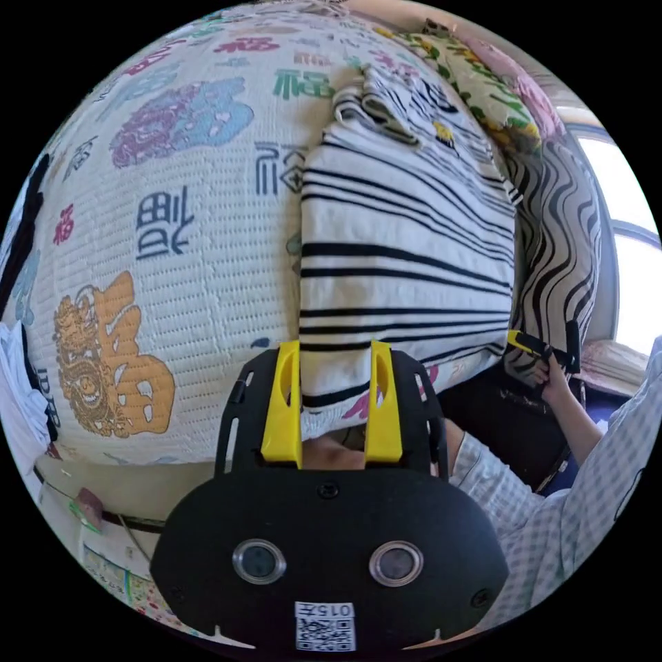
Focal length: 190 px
Query: please estimate depth for the point at 267,309
(A) 0.297 metres
(B) 0.191 metres
Result: (B) 0.191 metres
Query: How far away does the point at 241,325 sit from the point where this was shot?
(A) 0.296 metres
(B) 0.182 metres
Result: (B) 0.182 metres
Query: Depth order question: does the point at 177,441 come after the point at 389,459 going away from the camera?
(A) No
(B) Yes
Result: (B) Yes
Query: How far off is the point at 192,287 from whoever took this picture?
(A) 0.933 metres
(B) 0.153 metres
(C) 0.279 metres
(D) 0.510 metres
Result: (B) 0.153 metres
Query: What depth would a depth sensor at the camera report for the point at 239,183?
(A) 0.146 metres
(B) 0.071 metres
(C) 0.300 metres
(D) 0.034 metres
Result: (A) 0.146 metres
Query: what depth is the point at 284,197 at
(A) 0.168 metres
(B) 0.369 metres
Result: (A) 0.168 metres
